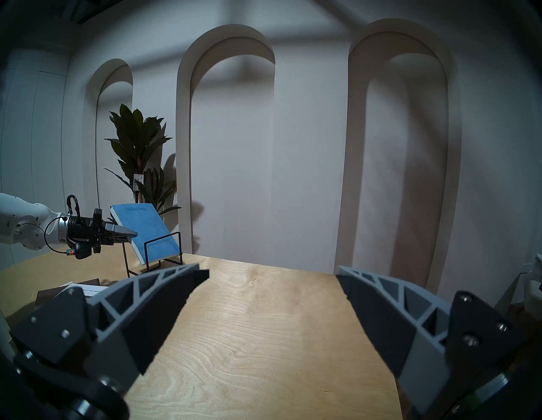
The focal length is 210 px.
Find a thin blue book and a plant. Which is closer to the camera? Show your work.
Thin blue book: at (140, 217), depth: about 61.3 cm
Plant: at (155, 191), depth: about 158.0 cm
Depths: 61.3 < 158.0
Answer: thin blue book
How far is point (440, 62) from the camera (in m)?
1.203
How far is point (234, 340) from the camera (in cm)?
38.3
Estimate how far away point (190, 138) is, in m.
1.773
